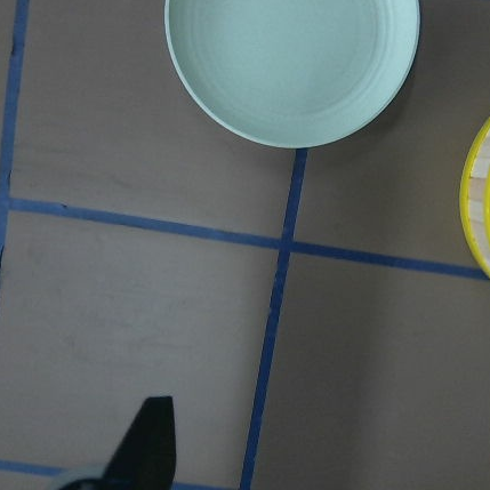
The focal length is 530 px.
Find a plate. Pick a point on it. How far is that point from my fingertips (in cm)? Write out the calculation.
Where the fingertips would meet: at (331, 407), depth ≈ 16.0 cm
Plate: at (291, 38), depth ≈ 43.4 cm
Ahead = object depth - fingertip depth = 43.4 - 16.0 = 27.4 cm
Right of the fingertips ≈ -1.3 cm
Down from the fingertips ≈ -20.4 cm
Distance = sqrt(ahead^2 + right^2 + down^2) = sqrt(27.4^2 + (-1.3)^2 + (-20.4)^2) = 34.2 cm
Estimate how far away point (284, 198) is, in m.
0.454
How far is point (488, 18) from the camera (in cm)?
44.3
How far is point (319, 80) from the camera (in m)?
0.439
